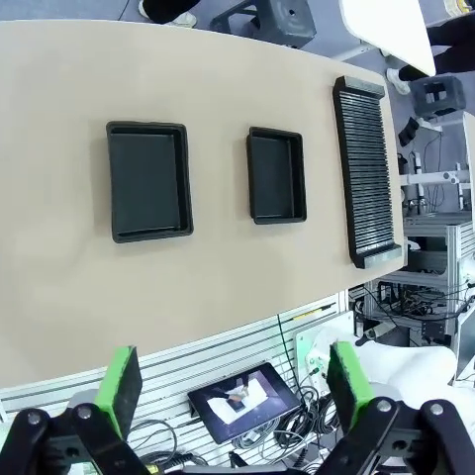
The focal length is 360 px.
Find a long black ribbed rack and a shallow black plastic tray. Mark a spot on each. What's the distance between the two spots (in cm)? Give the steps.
Long black ribbed rack: at (355, 96), depth ≈ 83.9 cm
Shallow black plastic tray: at (150, 203), depth ≈ 58.8 cm
Difference in the image plane ≈ 55.3 cm
Depth difference = 83.9 - 58.8 = 25.1 cm
Straight-line distance = √(difference in the image plane² + depth difference²) = √(55.3² + 25.1²) = 60.7 cm
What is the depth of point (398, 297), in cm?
210.3
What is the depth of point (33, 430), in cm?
8.7
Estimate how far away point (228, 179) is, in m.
0.668
